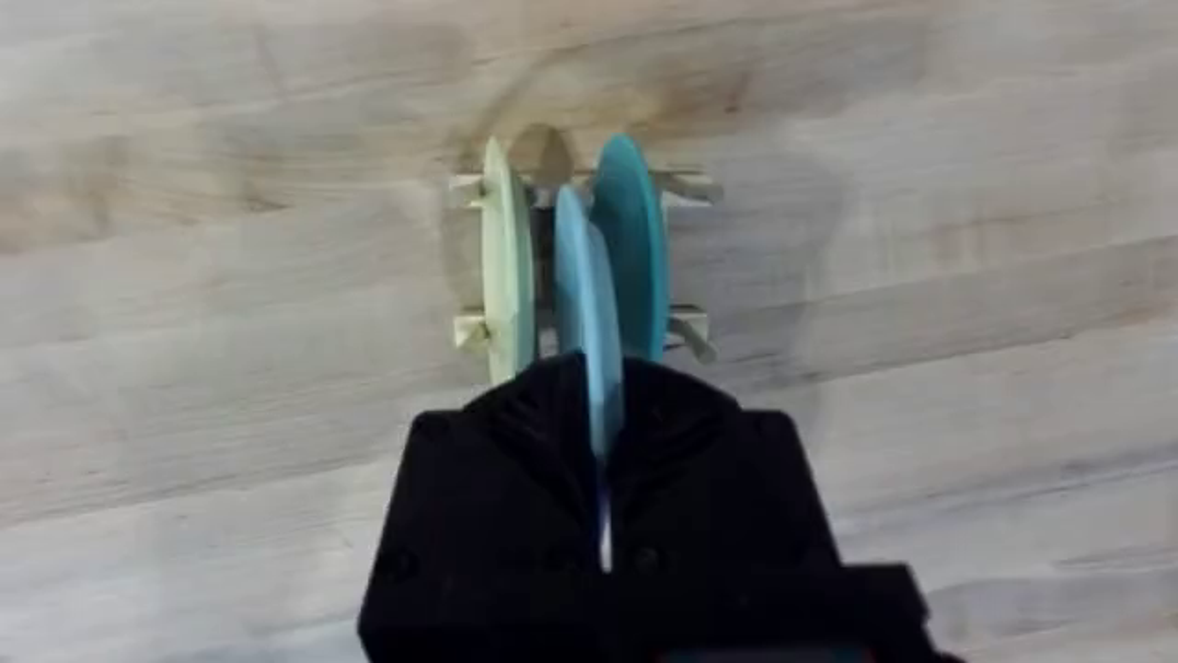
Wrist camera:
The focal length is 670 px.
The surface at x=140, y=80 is 0 millimeters above the table.
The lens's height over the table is 341 millimeters.
